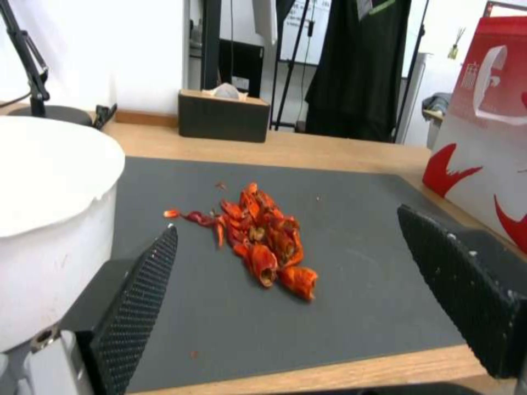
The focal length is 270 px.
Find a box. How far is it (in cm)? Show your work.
Pixel: (207, 117)
Edges: (178, 112), (268, 121)
Apparent span = √((268 - 178)² + (121 - 112)²) = 90 px
Actual span ≈ 22.6 cm
Distance from the camera = focal length · actual span / apparent span = 270 · 22.6 / 90 = 67.8 cm
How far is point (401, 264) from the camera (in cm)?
39.2
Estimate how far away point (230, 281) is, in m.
0.31
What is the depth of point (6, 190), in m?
0.32
